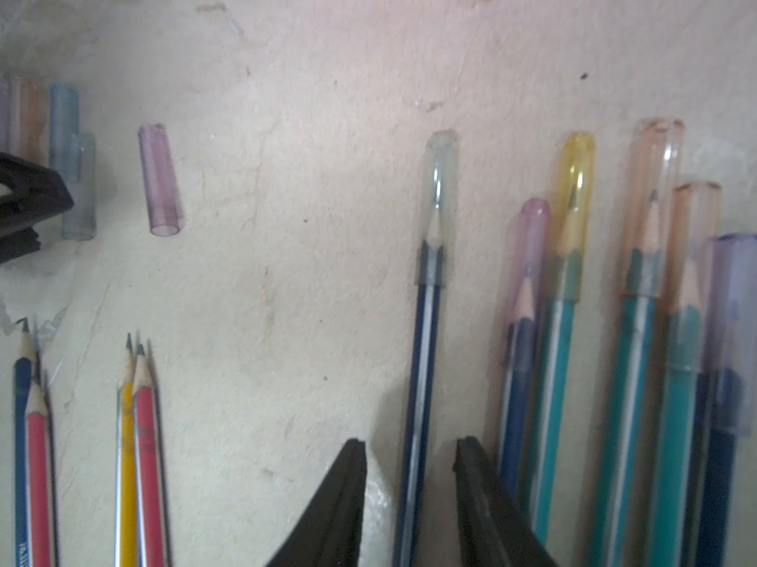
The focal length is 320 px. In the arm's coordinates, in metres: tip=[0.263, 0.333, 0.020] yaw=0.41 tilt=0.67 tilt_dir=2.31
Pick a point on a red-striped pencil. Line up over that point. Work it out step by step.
Red-striped pencil: at (153, 522)
Going straight down, the gripper lands at: (415, 459)
Error right in the image ≈ -0.099 m
Error up in the image ≈ -0.029 m
Image right, in the arm's axes = (cos(yaw), sin(yaw)) = (cos(0.41), sin(0.41)) = (0.917, 0.399)
Image up, in the arm's axes = (-sin(yaw), cos(yaw)) = (-0.399, 0.917)
Move = error right × image right + error up × image up = -0.099 × (0.917, 0.399) + (-0.029) × (-0.399, 0.917) = (-0.079, -0.066) m
Goal = tip + move = (0.263, 0.333) + (-0.079, -0.066) = (0.184, 0.267) m
Length of the move = √((-0.079)² + (-0.066)²) = 0.103 m
Lined up before the move (within 0.02 m)? 0.103 ≥ 0.02, so no
